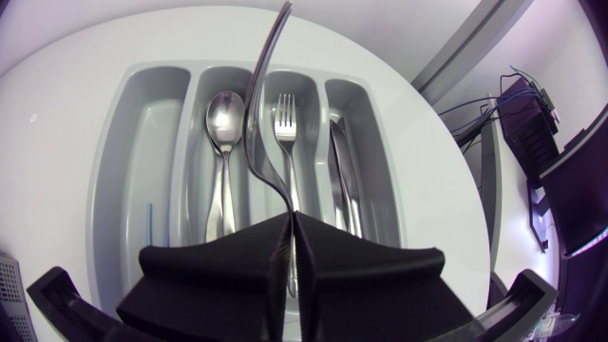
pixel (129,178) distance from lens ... 18 cm
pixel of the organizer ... (133,162)
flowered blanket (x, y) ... not in the image
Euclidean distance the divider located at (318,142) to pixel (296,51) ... 20 cm
